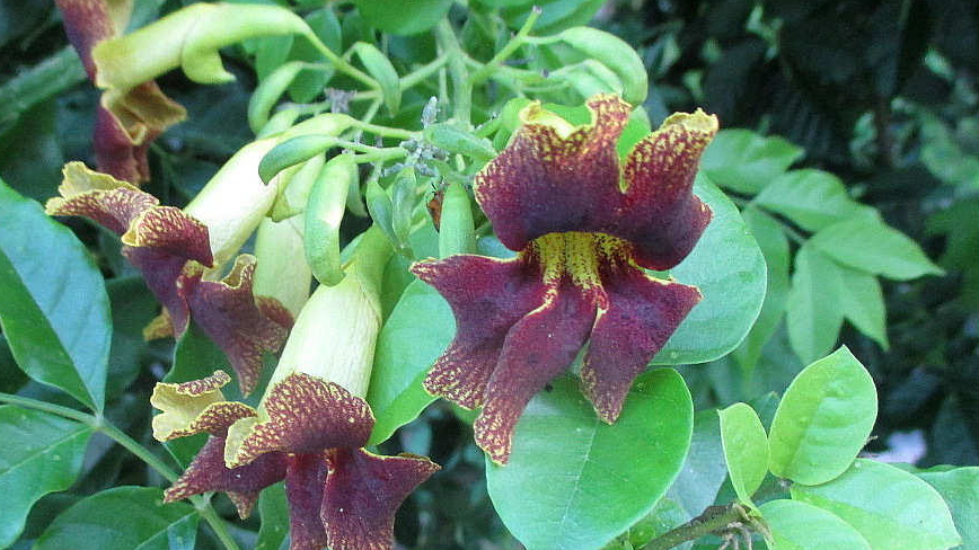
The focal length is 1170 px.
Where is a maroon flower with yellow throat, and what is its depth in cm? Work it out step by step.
Pixel: (570, 265)
Edge pixels: (475, 441), (676, 114)
Apparent size = √((676 − 475)² + (441 − 114)²) = 384 px
Real size ≈ 5.6 cm
Distance = focal length × real size ÷ apparent size = 1170 × 5.6 ÷ 384 = 17.1 cm
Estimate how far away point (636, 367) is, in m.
0.17
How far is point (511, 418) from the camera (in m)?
0.17
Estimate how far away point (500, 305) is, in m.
0.17
